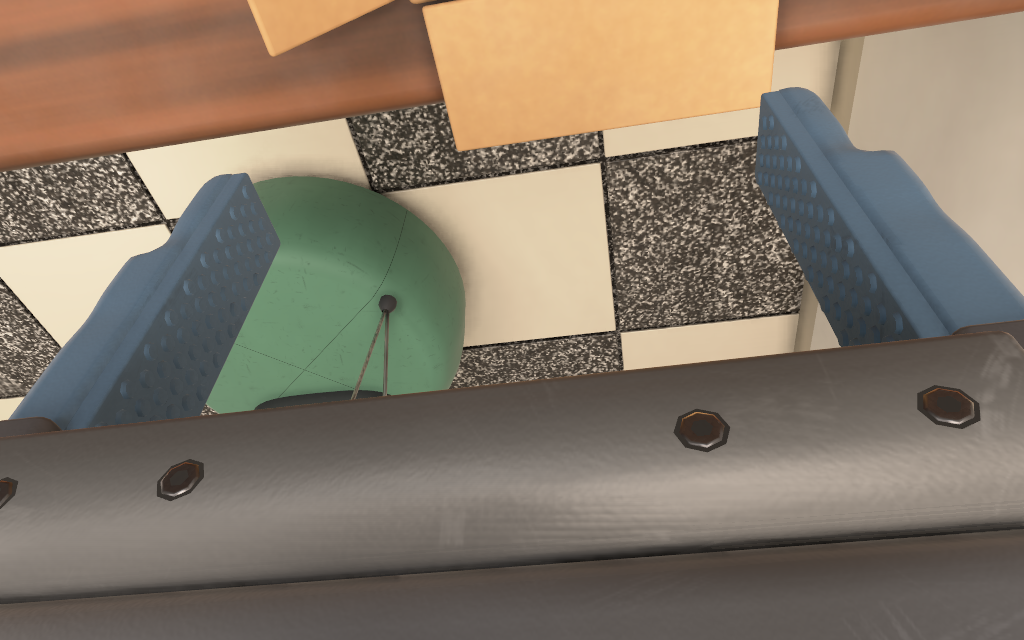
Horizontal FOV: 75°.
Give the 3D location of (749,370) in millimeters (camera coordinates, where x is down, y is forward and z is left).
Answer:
(5, 64, -23)

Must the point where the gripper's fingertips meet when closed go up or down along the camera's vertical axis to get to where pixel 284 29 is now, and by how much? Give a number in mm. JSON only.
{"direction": "up", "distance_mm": 62}

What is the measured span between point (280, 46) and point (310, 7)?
0.055 ft

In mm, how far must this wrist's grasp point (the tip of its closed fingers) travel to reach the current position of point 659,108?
148

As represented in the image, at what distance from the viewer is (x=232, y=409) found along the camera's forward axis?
1.244m

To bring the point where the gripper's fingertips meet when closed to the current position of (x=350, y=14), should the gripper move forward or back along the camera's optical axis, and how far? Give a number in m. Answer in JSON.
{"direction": "forward", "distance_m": 0.083}

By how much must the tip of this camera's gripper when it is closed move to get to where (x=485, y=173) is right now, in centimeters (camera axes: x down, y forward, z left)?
(-21.8, 99.9, 4.3)

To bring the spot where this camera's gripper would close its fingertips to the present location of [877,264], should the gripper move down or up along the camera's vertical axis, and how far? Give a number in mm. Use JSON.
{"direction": "down", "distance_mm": 25}

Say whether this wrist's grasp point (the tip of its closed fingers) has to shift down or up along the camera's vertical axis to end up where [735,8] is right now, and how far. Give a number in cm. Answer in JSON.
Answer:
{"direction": "up", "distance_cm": 8.2}

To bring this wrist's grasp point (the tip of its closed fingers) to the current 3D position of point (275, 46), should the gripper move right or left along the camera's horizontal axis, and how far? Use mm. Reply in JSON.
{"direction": "left", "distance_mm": 74}

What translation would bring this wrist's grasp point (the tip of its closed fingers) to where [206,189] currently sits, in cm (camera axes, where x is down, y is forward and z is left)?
(0.4, -0.5, 6.3)

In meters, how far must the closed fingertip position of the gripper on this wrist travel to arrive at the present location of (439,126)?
0.991

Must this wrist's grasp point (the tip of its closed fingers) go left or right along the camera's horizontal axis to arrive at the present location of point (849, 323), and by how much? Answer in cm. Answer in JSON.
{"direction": "right", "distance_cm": 5.4}

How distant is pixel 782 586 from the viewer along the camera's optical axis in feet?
0.158

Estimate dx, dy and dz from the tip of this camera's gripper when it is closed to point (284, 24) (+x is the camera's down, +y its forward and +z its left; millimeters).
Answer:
(-63, 68, 71)

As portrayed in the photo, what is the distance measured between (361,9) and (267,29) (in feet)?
0.120

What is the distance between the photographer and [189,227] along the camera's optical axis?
0.437 ft

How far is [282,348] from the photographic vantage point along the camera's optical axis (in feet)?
3.719

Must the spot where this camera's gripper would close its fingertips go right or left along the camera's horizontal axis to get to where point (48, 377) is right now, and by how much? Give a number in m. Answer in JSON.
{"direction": "left", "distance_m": 0.069}
